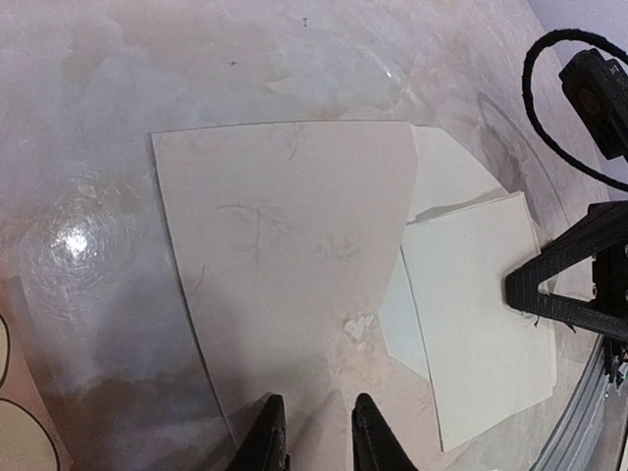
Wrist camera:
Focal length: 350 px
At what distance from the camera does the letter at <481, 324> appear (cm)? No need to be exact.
14 cm.

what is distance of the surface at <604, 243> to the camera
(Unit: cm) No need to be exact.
11 cm.

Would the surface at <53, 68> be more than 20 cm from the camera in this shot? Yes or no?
No.

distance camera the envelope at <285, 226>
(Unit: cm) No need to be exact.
11 cm.

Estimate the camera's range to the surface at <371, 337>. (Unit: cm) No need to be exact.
12 cm.

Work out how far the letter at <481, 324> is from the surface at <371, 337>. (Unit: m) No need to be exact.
0.06 m.

